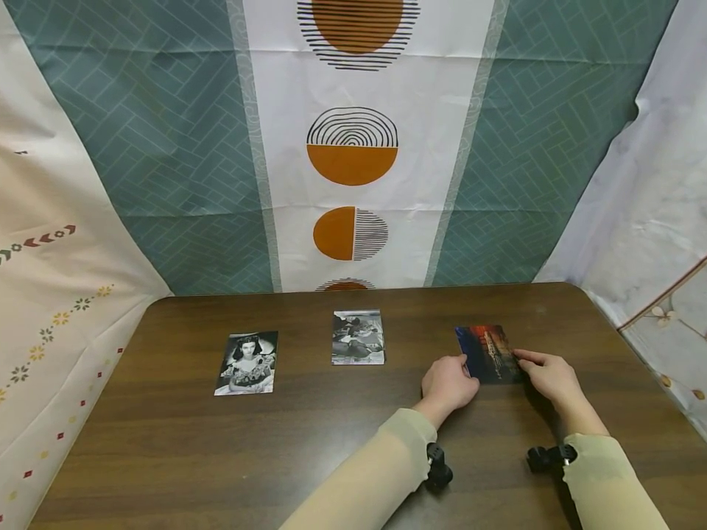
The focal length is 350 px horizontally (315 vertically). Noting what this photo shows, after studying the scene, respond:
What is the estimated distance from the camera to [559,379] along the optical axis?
1.766 ft

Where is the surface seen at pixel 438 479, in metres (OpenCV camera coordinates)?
(0.115, 0.320, 0.463)

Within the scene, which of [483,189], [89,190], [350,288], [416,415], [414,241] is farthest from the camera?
[350,288]

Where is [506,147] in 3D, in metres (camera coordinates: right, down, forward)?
(0.263, -0.225, 0.593)

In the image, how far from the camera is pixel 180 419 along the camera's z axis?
58.0 cm

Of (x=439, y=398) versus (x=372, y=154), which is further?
(x=372, y=154)

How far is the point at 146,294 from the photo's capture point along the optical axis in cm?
74.1

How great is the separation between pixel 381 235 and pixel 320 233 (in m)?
0.125

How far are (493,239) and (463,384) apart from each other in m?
0.354

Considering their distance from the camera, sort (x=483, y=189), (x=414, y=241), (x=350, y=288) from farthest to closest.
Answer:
(x=350, y=288) > (x=414, y=241) > (x=483, y=189)

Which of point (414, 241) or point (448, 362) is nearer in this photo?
point (448, 362)

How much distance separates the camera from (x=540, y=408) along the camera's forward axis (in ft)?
1.921

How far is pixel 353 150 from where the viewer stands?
58.7cm

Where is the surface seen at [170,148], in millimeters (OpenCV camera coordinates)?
(-272, -192, 521)

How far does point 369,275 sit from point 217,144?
16.44 inches

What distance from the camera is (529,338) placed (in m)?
0.693

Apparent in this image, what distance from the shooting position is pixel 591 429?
0.467m

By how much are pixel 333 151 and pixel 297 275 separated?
1.035ft

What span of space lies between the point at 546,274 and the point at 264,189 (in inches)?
25.85

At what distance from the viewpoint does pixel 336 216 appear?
0.671 metres

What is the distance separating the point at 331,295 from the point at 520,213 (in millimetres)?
446

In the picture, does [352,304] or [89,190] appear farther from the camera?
[352,304]

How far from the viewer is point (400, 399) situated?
1.991ft
